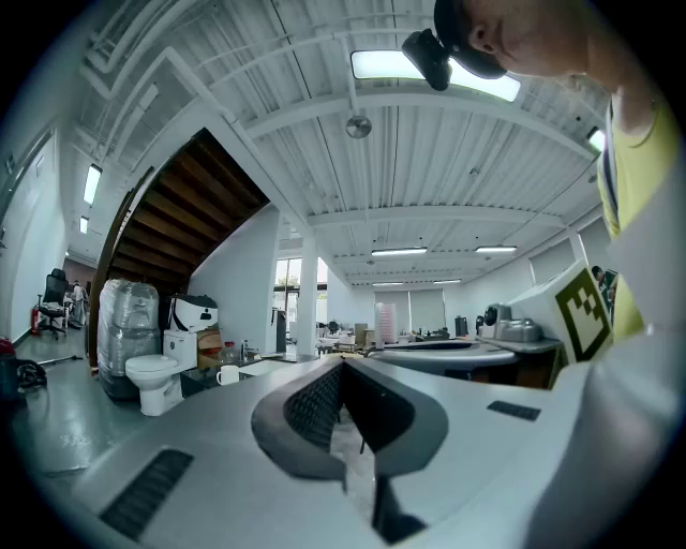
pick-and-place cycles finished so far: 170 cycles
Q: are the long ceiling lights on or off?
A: switched on
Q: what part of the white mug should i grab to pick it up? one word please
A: handle
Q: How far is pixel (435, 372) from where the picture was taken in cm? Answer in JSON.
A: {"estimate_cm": 9}
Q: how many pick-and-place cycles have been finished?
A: 170 cycles
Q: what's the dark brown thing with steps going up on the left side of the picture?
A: it's a wooden staircase seen from underneath.
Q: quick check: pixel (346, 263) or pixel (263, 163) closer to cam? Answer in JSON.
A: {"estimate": "pixel (263, 163)"}
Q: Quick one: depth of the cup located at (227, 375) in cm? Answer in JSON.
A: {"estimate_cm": 60}
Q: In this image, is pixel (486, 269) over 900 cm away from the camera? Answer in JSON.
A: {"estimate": false}
